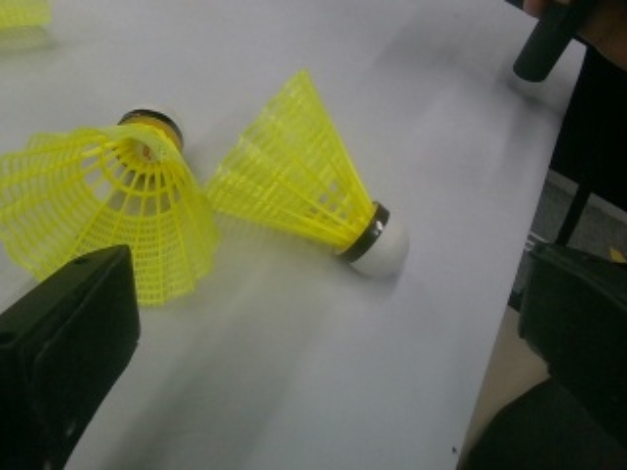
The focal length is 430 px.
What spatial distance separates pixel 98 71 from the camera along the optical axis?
0.203 metres

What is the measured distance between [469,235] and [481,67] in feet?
0.553

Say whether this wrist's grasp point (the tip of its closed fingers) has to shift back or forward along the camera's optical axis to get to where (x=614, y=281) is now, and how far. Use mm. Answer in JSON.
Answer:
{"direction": "back", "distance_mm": 37}

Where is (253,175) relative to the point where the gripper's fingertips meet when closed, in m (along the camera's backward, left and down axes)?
(-0.025, 0.022, -0.027)

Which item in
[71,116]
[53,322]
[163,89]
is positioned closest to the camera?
[53,322]

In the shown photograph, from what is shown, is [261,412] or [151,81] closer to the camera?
[261,412]

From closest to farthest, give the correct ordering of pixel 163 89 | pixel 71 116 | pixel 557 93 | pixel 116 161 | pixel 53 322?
pixel 53 322
pixel 116 161
pixel 71 116
pixel 163 89
pixel 557 93

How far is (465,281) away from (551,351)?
11.2cm

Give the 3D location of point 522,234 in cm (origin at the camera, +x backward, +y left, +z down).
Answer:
(-22.5, -10.7, 0.0)

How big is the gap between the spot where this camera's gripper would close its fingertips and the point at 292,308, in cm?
5.3

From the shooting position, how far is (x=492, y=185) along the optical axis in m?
0.241

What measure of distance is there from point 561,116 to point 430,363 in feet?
0.767

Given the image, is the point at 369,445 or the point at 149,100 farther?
the point at 149,100

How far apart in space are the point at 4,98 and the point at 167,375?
0.143 metres

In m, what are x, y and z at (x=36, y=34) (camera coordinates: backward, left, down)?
(-0.205, 0.140, -0.102)

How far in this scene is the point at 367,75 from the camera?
27.0cm

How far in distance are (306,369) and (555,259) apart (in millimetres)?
92

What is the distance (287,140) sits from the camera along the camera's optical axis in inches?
5.44

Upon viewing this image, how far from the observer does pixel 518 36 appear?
36.8cm

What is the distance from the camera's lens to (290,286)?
167 mm

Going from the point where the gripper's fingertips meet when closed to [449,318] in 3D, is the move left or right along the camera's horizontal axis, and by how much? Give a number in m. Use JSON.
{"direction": "right", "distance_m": 0.054}

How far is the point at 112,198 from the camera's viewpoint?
0.154 meters

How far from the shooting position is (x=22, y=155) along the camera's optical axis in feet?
0.355

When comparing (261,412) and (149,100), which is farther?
(149,100)

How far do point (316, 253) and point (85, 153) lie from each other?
0.095 m

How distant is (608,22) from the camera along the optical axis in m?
0.264

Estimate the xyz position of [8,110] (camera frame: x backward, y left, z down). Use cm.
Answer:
(-17.4, 13.1, -5.4)
